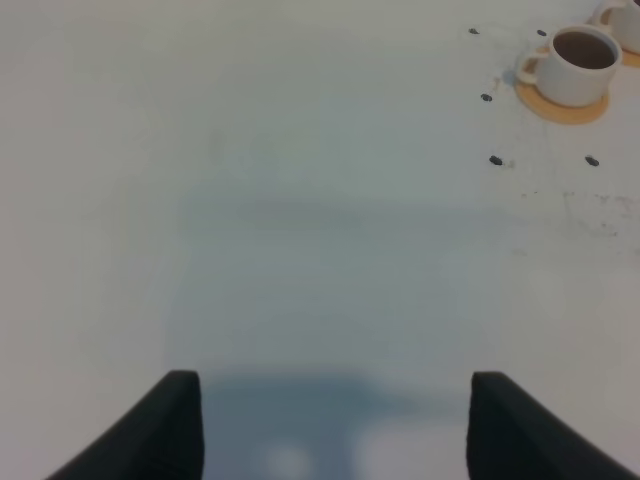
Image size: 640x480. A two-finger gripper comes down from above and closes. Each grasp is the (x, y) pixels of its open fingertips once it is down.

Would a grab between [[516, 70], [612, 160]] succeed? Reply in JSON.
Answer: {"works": false, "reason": "finger_hits_object"}

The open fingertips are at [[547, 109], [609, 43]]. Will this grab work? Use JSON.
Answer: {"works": true}

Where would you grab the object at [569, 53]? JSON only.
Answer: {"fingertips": [[531, 43], [614, 107]]}

